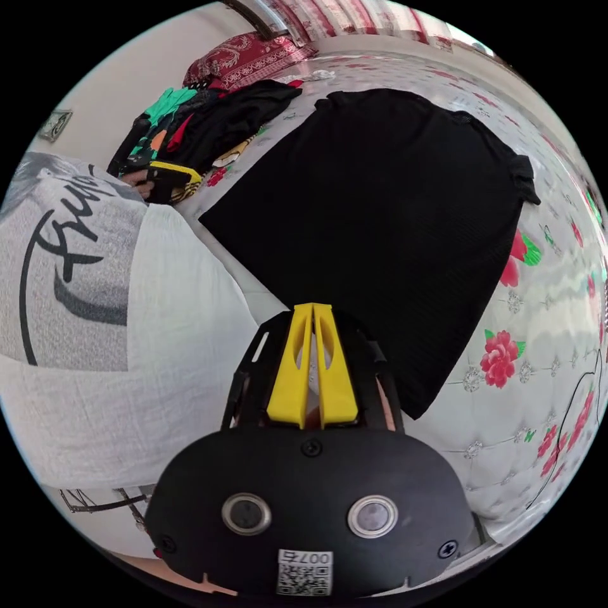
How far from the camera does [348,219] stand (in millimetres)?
307

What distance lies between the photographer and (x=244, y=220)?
39.9cm

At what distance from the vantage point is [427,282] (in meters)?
0.25

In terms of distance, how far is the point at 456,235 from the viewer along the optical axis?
0.23 m

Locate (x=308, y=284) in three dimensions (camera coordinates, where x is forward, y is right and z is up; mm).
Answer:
(317, 7, 45)

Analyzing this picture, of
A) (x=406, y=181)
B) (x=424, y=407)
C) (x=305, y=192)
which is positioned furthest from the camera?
(x=305, y=192)

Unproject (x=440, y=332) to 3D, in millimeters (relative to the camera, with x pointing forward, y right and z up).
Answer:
(235, 219, -37)

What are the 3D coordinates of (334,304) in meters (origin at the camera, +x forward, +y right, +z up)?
(0.299, 0.052, 0.008)

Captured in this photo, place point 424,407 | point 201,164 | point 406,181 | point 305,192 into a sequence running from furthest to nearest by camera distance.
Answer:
point 201,164 → point 305,192 → point 406,181 → point 424,407

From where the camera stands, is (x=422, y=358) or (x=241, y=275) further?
(x=241, y=275)

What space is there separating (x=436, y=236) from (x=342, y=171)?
246 millimetres

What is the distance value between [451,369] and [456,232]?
0.24 meters

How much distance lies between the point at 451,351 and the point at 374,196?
0.32 m

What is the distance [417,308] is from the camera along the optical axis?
25.2 centimetres

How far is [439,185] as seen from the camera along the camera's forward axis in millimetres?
250

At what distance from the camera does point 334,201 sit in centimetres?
32.2

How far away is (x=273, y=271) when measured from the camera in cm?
34.6

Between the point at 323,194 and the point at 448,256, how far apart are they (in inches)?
10.79

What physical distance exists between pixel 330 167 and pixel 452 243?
0.31m

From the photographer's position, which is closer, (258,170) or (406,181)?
(406,181)

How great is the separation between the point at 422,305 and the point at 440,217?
17.5 centimetres

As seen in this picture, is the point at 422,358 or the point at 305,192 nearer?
the point at 422,358

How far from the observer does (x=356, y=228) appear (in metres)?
0.30
